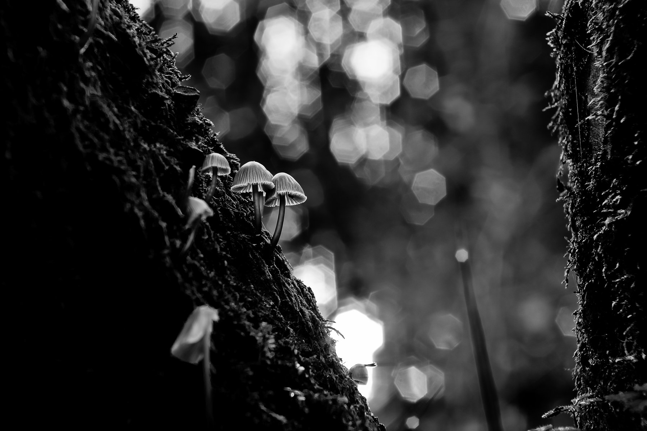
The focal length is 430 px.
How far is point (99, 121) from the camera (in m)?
0.090
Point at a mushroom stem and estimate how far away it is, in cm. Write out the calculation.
Pixel: (279, 221)
Edge pixels: (273, 247), (284, 194)
Apparent span = √((284 − 273)² + (247 − 194)²) = 54 px
Actual span ≈ 1.7 cm
Distance = focal length × actual span ÷ apparent span = 430 × 1.7 ÷ 54 = 13.5 cm
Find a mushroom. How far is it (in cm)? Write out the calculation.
Pixel: (254, 185)
Edge pixels: (249, 161), (260, 232)
Apparent span = √((260 − 249)² + (232 − 161)²) = 72 px
Actual span ≈ 2.1 cm
Distance = focal length × actual span ÷ apparent span = 430 × 2.1 ÷ 72 = 12.5 cm
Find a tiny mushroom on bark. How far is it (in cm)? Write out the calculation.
Pixel: (283, 199)
Edge pixels: (274, 246), (289, 175)
Apparent span = √((289 − 274)² + (246 − 175)²) = 73 px
Actual span ≈ 2.4 cm
Distance = focal length × actual span ÷ apparent span = 430 × 2.4 ÷ 73 = 14.1 cm
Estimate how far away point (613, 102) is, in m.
0.111
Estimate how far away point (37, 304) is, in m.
0.077
